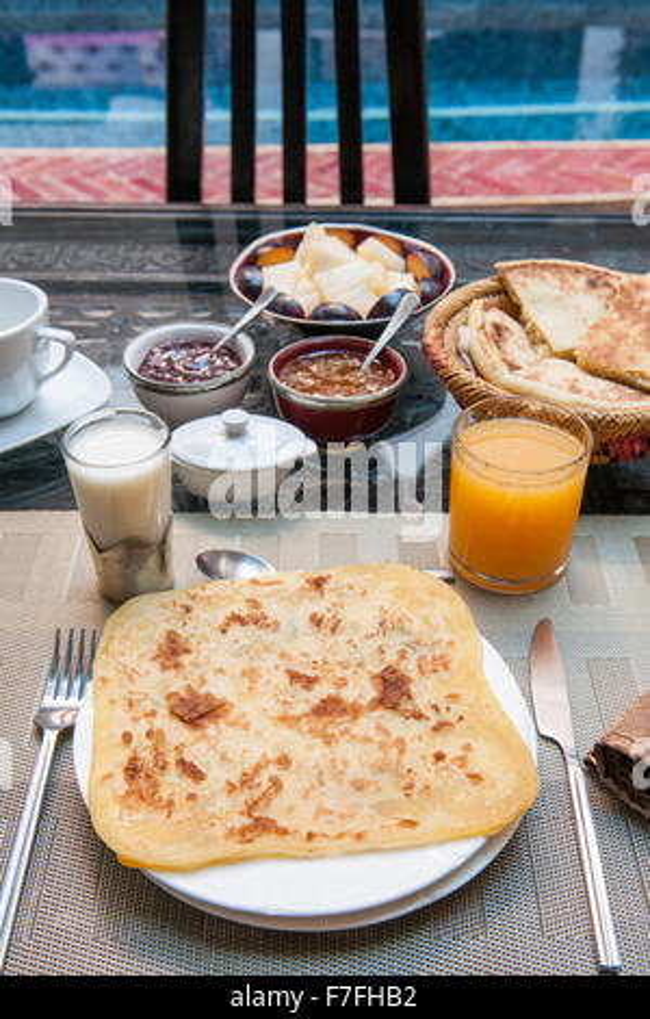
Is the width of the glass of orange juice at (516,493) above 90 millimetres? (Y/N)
N.

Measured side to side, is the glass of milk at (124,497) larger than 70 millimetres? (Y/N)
N.

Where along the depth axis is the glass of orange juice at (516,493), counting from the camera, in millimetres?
690

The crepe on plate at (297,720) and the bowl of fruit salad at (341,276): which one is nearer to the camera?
crepe on plate

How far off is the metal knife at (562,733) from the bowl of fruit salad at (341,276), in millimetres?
357

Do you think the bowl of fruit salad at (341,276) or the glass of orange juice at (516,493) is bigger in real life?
bowl of fruit salad

